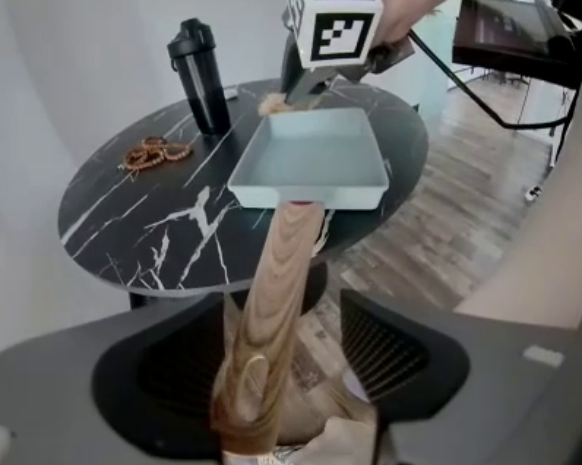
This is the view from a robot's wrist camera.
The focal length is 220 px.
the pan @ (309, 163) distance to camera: 281 mm
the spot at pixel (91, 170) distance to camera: 375 mm
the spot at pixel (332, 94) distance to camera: 478 mm
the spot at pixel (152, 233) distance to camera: 233 mm
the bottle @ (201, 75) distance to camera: 305 mm
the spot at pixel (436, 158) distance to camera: 1381 mm
